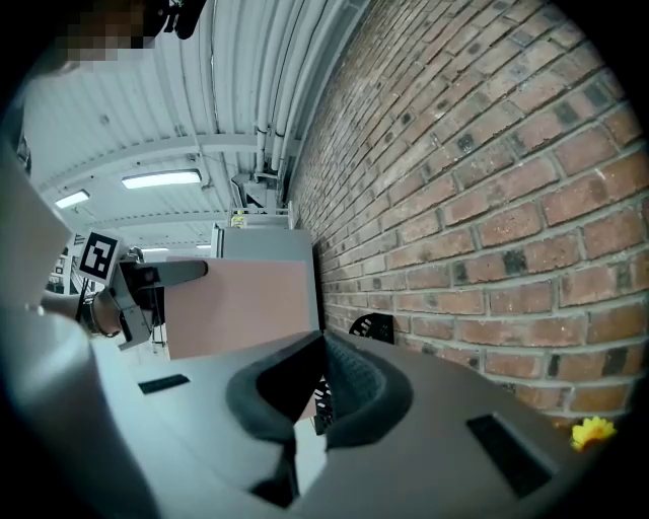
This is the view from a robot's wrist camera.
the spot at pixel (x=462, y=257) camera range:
23cm.
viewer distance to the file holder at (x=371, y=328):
38cm.
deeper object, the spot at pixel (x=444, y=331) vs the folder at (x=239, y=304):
The spot at pixel (x=444, y=331).
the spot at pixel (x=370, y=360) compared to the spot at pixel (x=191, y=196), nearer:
The spot at pixel (x=370, y=360).
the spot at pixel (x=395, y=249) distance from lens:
40cm.
